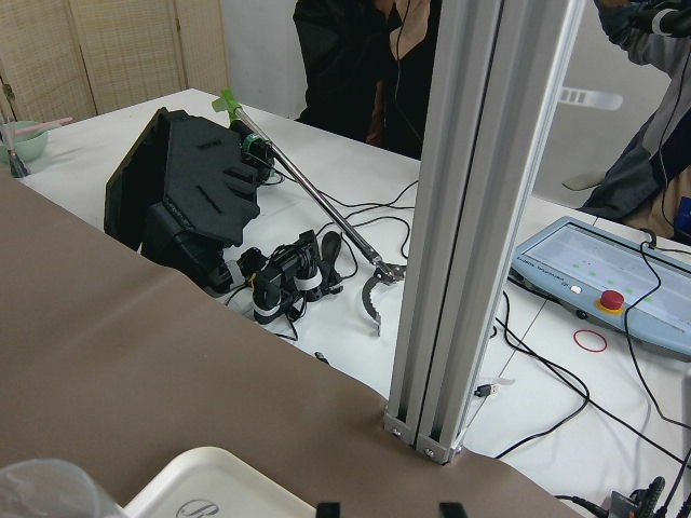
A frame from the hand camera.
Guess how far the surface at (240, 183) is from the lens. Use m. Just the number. 0.807
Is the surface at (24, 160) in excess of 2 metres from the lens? No.
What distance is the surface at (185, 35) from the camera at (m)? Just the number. 2.098
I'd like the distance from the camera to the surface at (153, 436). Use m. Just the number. 0.442
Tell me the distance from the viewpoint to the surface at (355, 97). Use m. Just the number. 1.375
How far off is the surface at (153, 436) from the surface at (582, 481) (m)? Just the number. 0.439
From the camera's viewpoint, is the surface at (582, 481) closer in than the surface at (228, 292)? Yes.
